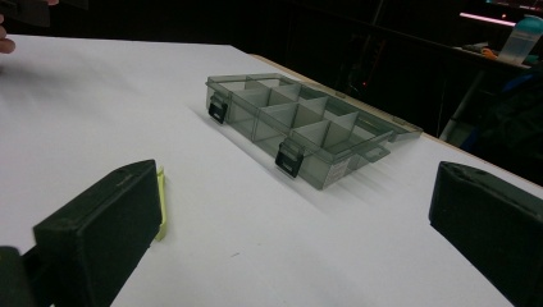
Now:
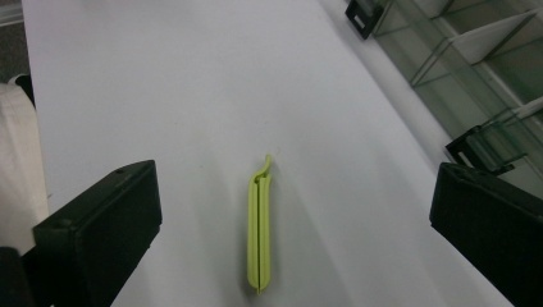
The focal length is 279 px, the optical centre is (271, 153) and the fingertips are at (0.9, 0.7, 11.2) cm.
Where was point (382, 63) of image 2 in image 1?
[235, 134]
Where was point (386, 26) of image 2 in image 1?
[233, 116]
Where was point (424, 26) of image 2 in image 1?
[259, 115]
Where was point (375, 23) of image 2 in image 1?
[225, 113]
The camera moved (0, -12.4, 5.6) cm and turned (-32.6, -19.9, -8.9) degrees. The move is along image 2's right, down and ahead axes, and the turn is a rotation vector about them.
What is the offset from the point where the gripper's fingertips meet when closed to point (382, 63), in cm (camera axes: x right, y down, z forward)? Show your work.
In image 1: (235, 134)
Lens distortion: small
With the camera's turn undone = (235, 134) rotated by (32.6, 19.9, 8.9) degrees = (359, -56)
Shift in y = -56 - 63 = -119 px
Pixels from centre = -56 - 153 = -209 px
Depth = (focal length · move down - pixels from centre · move ahead) / shift = (279 · (-12.4) - (-209) · 5.6) / (-119) = (-3459.6 - (-1170.4)) / (-119) = -2289.2 / (-119) = 19.2 cm
Right of the camera = (x - centre x) · depth / focal length = (382 - 271) · 19.2 / 279 = 7.6 cm
Down from the camera = (y - centre y) · depth / focal length = (63 - 153) · 19.2 / 279 = -6.2 cm
From the fingertips = (right, down, depth) - fingertips = (7.6, -6.2, 19.2) - (0.9, 0.7, 11.2) = (6.7, -6.9, 8.0) cm
Between the fingers? no
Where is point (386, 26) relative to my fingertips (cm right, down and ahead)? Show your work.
In image 1: (233, 116)
Lens distortion: small
With the camera's turn undone = (233, 116) rotated by (32.6, 19.9, 8.9) degrees = (361, -86)
Shift in y = -86 - 26 = -112 px
Pixels from centre = -86 - 153 = -239 px
Depth = (focal length · move down - pixels from centre · move ahead) / shift = (279 · (-12.4) - (-239) · 5.6) / (-112) = (-3459.6 - (-1338.4)) / (-112) = -2121.2 / (-112) = 18.9 cm
Right of the camera = (x - centre x) · depth / focal length = (386 - 271) · 18.9 / 279 = 7.8 cm
Down from the camera = (y - centre y) · depth / focal length = (26 - 153) · 18.9 / 279 = -8.6 cm
From the fingertips = (right, down, depth) - fingertips = (7.8, -8.6, 18.9) - (0.9, 0.7, 11.2) = (6.9, -9.3, 7.7) cm
Between the fingers? no
